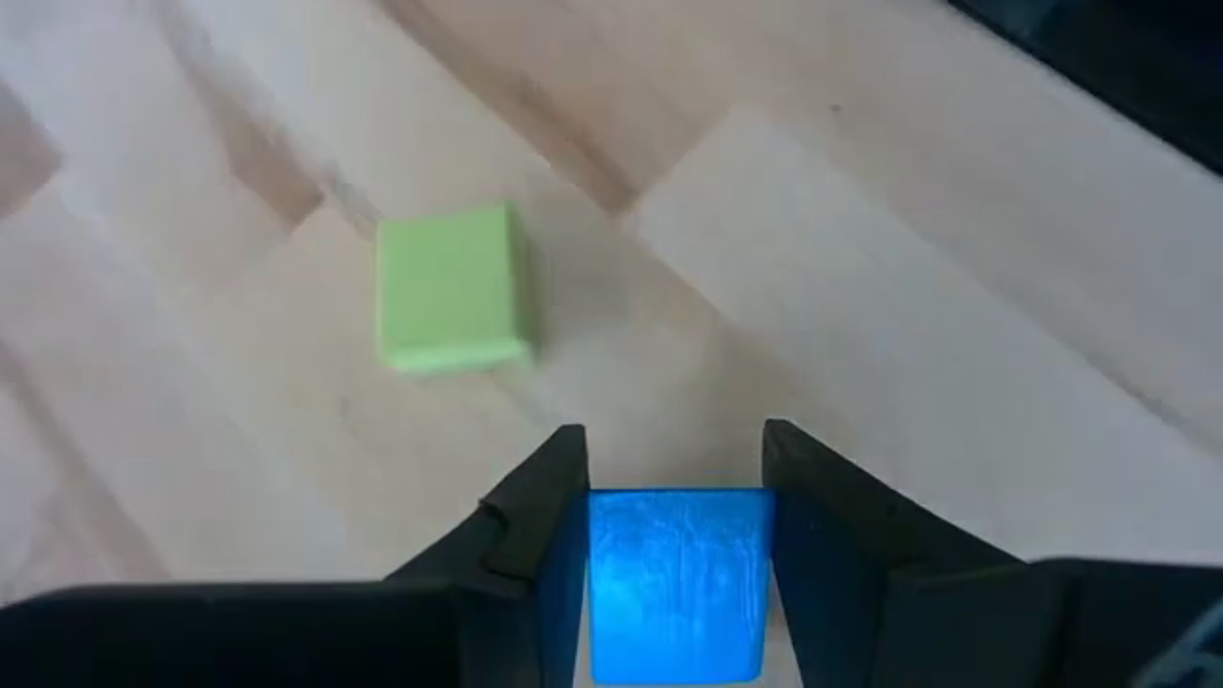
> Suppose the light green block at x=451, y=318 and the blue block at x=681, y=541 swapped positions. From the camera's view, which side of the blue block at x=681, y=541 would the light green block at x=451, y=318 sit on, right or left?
Right.
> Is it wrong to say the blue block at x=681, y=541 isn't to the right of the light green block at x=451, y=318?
Yes.
